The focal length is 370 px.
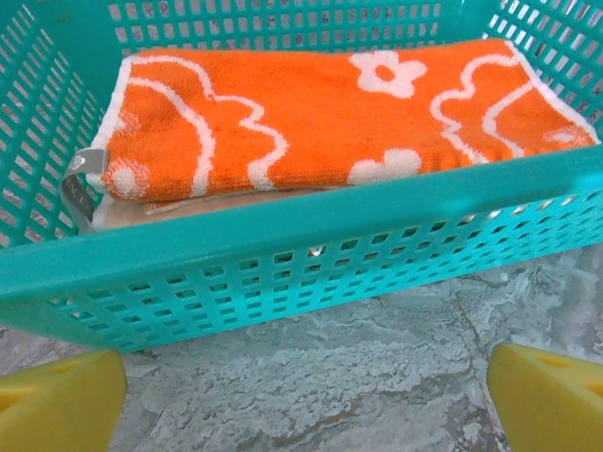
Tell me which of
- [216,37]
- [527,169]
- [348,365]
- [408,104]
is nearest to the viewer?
[527,169]

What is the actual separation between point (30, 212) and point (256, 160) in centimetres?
9.7

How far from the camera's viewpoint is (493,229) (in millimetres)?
135

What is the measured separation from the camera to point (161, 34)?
0.26m

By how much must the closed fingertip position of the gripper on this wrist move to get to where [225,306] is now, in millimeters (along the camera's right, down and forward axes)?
(-29, -6, 40)

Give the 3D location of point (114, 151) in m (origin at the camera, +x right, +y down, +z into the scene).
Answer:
(-0.081, -0.033, 0.158)

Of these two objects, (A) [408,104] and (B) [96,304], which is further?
(A) [408,104]

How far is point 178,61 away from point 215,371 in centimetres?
16.5

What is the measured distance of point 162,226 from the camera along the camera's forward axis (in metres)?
0.08

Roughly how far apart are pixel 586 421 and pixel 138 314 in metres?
0.12

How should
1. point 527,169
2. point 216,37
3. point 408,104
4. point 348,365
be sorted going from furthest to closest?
1. point 216,37
2. point 408,104
3. point 348,365
4. point 527,169

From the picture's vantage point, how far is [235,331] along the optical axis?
0.570 ft

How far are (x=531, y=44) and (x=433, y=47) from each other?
0.07 metres

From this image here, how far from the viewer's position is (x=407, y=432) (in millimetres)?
147

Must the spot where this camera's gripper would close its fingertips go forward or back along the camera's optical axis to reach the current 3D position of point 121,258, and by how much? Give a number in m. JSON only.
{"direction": "back", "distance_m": 0.021}

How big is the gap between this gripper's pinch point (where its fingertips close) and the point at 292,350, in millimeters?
78

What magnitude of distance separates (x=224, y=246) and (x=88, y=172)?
0.11 meters

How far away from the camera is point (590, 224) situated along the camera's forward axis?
0.548ft

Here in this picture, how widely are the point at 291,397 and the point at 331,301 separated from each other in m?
0.04

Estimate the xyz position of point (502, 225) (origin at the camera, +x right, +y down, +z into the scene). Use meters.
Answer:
(0.074, 0.000, 0.135)

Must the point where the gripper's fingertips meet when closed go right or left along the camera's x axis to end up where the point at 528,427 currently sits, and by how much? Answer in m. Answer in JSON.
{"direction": "right", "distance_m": 0.048}

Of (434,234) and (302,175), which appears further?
(302,175)

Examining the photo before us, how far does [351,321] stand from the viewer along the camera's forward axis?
0.18 meters

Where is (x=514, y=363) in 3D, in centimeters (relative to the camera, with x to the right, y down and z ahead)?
(4.9, 3.1, 8.3)

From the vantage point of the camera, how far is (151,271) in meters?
0.07

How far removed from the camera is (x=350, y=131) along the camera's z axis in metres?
0.19
